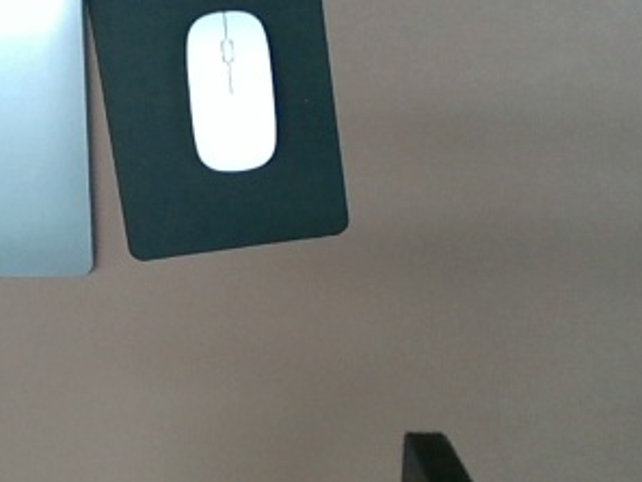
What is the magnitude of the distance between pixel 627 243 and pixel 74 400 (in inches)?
17.16

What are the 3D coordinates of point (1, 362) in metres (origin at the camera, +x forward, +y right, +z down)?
(0.627, -0.245, 0.093)

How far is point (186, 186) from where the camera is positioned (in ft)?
1.999

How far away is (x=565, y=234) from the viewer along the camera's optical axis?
65.5 cm

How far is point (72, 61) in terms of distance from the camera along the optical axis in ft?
1.847

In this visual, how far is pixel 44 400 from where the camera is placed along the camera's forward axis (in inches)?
25.18

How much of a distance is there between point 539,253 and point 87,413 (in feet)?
1.197

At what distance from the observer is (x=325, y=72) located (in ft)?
1.968

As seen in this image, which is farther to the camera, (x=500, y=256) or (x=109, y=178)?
(x=500, y=256)

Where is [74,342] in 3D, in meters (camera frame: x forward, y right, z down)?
(0.630, -0.188, 0.078)

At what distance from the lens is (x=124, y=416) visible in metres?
0.651

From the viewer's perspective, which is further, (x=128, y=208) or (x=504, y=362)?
(x=504, y=362)

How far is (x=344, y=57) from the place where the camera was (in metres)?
0.599

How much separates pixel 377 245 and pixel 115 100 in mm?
221

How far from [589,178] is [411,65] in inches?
6.19

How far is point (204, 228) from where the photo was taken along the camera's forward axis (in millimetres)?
619

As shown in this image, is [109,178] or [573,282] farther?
[573,282]

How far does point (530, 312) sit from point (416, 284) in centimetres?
9.1

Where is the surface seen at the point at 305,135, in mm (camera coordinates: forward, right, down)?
(610, -12, -78)

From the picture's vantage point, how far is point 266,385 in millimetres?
659

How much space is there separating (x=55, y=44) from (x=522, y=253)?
376 millimetres
